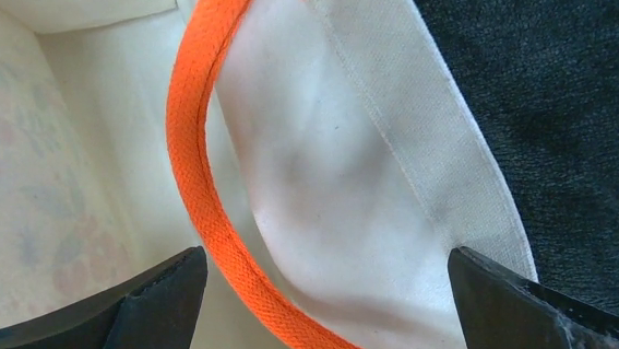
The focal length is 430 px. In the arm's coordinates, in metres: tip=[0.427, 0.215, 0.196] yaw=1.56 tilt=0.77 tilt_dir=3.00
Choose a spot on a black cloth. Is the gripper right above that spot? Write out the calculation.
Black cloth: at (550, 24)
Where the gripper would land: (323, 242)
Gap right in the picture ≈ 0.057 m
Gap up in the picture ≈ 0.070 m
Picture right, in the arm's axes = (cos(yaw), sin(yaw)) = (cos(1.56), sin(1.56)) = (0.011, 1.000)
Picture up, in the arm's axes = (-sin(yaw), cos(yaw)) = (-1.000, 0.011)
Move = gap right × picture right + gap up × picture up = 0.057 × (0.011, 1.000) + 0.070 × (-1.000, 0.011) = (-0.069, 0.058) m
Goal = tip + move = (0.427, 0.215) + (-0.069, 0.058) = (0.358, 0.273) m
Distance to move = √((-0.069)² + 0.058²) = 0.090 m
Lined up (within 0.02 m)? 0.090 ≥ 0.02, so no
